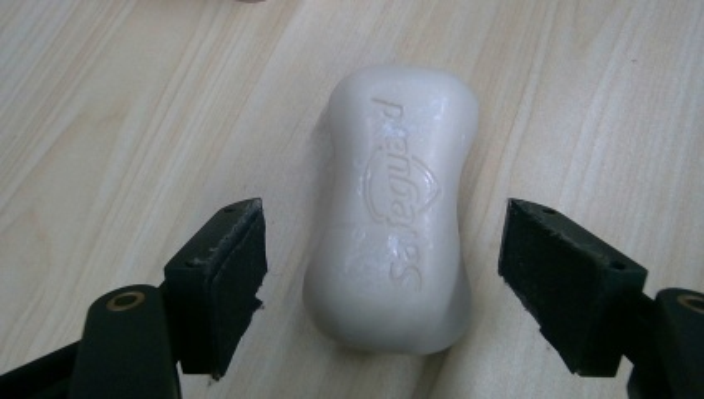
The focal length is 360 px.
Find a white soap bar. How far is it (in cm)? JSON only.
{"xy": [384, 285], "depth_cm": 10.0}
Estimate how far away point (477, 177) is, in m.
0.135
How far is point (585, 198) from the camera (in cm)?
13.0
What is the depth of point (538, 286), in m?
0.082
